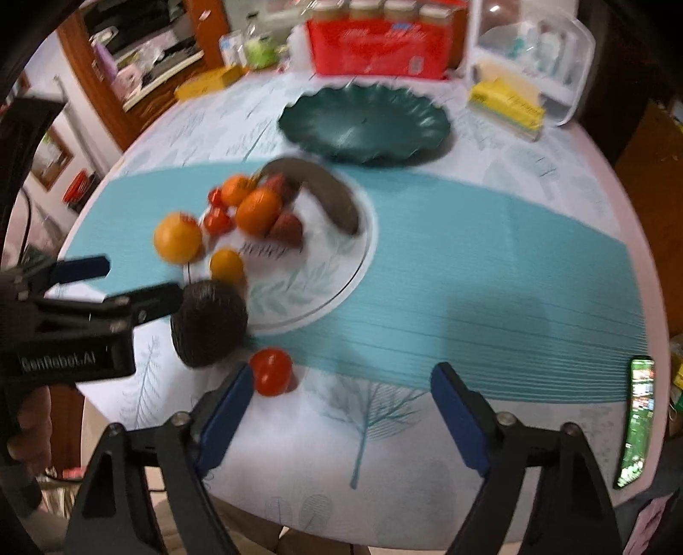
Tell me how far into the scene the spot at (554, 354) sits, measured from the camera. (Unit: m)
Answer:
0.174 m
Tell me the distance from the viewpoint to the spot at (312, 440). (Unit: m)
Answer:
0.169 m
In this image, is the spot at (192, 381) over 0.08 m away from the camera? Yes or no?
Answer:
Yes
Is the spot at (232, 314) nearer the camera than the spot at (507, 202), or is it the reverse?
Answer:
The spot at (232, 314)
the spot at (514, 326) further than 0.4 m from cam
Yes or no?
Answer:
No
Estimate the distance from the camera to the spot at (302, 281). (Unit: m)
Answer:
0.222 m
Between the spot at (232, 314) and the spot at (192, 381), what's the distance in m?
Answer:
0.085 m
